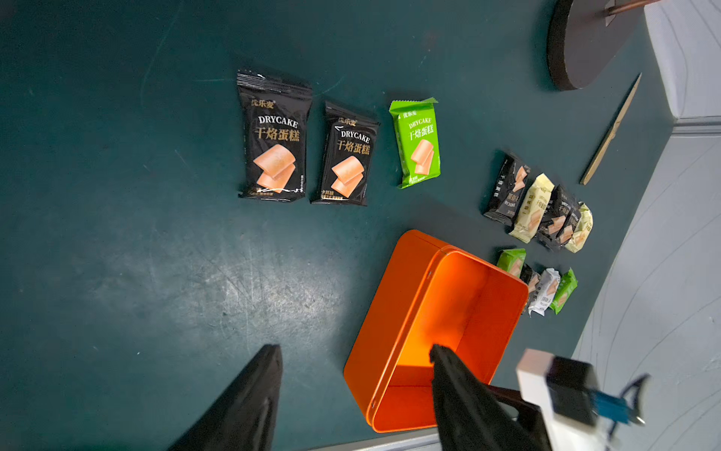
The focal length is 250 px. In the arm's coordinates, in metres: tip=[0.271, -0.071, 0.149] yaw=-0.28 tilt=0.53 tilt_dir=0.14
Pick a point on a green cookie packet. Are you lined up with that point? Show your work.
Green cookie packet: at (512, 259)
Spot straight below the gripper: (279, 244)
Offset right in the image ≈ 0.314 m
Offset up in the image ≈ -0.070 m
Image right, in the arm's axes = (cos(yaw), sin(yaw)) = (cos(-0.28), sin(-0.28)) = (0.961, -0.276)
Image up, in the arm's axes = (-sin(yaw), cos(yaw)) = (0.276, 0.961)
Move = offset right × image right + offset up × image up = 0.314 × (0.961, -0.276) + (-0.070) × (0.276, 0.961) = (0.282, -0.154) m
New position = tip + move = (0.271, -0.071) + (0.282, -0.154) = (0.553, -0.225) m
Length of the move = √(0.282² + (-0.154)²) = 0.321 m
Lined up (within 0.02 m)? 0.321 ≥ 0.02, so no
